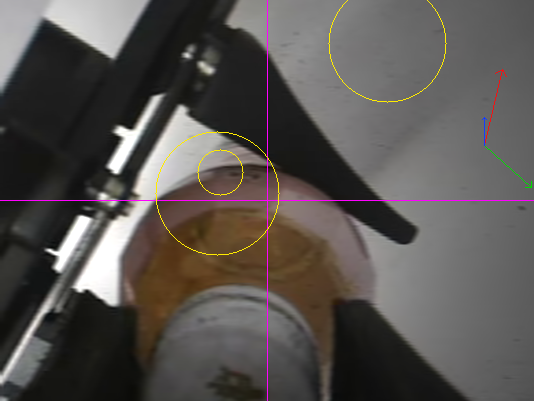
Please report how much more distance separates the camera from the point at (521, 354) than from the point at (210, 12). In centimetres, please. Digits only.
16.5

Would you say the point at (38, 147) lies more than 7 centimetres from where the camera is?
yes

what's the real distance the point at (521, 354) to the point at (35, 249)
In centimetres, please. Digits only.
26.3

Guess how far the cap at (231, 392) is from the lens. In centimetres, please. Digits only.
10.4

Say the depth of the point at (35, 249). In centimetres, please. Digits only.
13.5

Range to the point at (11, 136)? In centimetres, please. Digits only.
12.8

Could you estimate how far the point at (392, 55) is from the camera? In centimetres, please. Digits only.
30.6

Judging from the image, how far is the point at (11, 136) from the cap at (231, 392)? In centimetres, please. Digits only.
6.5

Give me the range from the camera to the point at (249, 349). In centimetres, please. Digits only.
10.3

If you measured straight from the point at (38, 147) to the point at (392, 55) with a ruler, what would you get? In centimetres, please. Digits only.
21.0

